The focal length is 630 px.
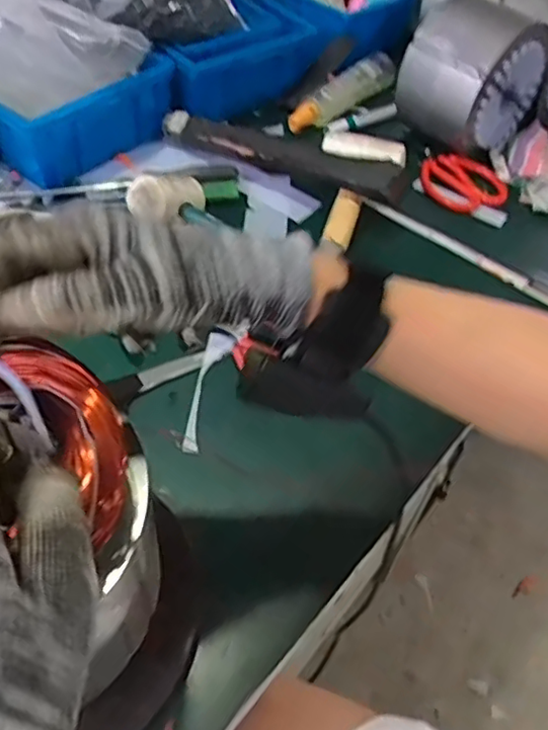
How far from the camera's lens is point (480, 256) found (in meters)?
0.657

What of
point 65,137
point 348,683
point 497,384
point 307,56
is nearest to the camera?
point 497,384

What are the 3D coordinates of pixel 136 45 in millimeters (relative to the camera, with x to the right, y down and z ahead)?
(-139, -323, 646)

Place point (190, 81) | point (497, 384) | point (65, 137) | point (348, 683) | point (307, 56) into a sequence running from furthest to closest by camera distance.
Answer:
point (348, 683) → point (307, 56) → point (190, 81) → point (65, 137) → point (497, 384)

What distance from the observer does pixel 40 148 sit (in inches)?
24.94

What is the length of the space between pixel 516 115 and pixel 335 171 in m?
0.269

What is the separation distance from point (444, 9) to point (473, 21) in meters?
0.049

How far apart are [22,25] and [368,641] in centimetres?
100.3

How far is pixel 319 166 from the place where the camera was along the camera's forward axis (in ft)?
2.109

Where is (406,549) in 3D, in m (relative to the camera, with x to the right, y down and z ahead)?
(0.242, 0.336, 1.144)

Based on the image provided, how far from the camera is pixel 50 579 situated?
0.647 ft

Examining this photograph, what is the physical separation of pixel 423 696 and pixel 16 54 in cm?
106.9

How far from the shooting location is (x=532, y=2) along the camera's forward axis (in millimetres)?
824

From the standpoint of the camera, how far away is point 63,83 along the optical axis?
0.639 metres

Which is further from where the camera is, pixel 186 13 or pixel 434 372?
pixel 186 13

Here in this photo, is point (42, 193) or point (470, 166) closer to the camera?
point (42, 193)

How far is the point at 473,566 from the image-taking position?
3.741 feet

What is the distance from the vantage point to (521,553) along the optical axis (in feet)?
3.729

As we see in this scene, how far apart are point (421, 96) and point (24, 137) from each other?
0.429 meters

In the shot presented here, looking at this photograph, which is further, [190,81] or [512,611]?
[512,611]

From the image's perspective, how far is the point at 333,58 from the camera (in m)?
0.823

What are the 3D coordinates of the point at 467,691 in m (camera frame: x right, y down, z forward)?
(0.326, 0.550, 1.054)

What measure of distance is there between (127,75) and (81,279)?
0.499 meters
